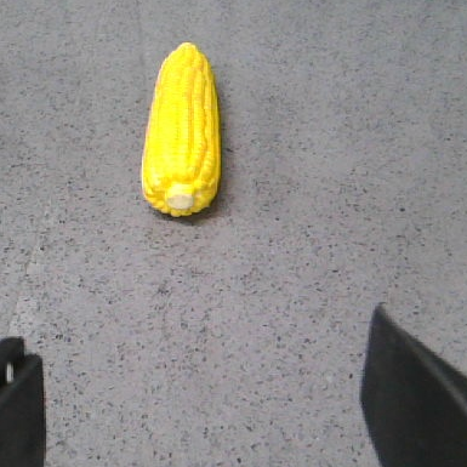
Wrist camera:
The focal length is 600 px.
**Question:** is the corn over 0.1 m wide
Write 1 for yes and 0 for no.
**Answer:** 0

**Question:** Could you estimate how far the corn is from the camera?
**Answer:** 0.369 m

